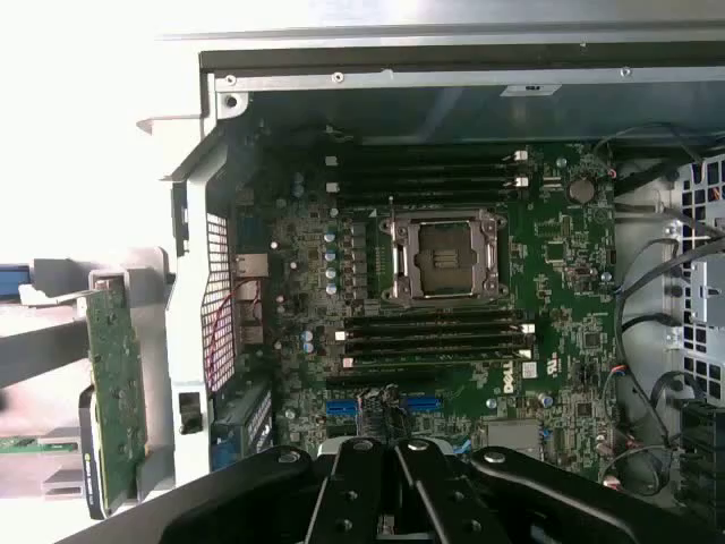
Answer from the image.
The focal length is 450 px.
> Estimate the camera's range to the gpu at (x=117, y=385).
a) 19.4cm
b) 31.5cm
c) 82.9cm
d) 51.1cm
b)
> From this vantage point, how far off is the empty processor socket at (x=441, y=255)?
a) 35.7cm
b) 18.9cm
a)
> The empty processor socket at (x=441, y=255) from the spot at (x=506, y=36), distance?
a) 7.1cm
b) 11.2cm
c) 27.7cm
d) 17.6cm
d)
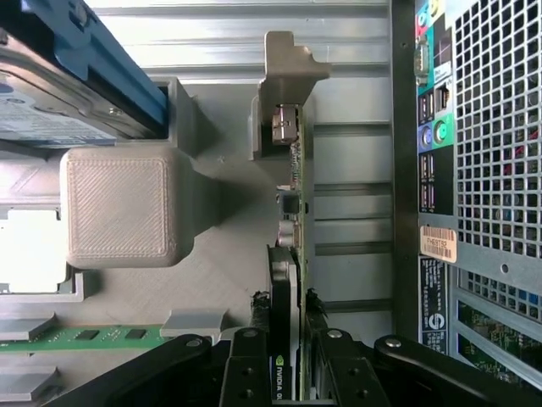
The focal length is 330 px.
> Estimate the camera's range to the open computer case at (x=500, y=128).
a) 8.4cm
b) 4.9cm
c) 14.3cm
c)
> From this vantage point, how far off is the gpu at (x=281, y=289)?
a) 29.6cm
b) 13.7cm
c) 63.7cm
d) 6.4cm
b)
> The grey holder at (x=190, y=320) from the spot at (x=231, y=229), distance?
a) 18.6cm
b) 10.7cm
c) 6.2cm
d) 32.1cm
c)
